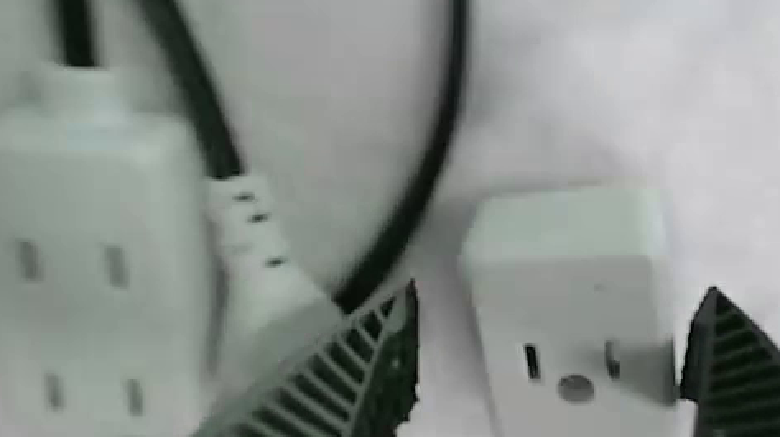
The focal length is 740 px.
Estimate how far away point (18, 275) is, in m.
0.112
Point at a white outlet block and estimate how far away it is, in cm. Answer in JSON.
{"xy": [84, 191], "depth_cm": 10.7}
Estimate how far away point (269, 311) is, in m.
0.120
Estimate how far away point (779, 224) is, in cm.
13.0
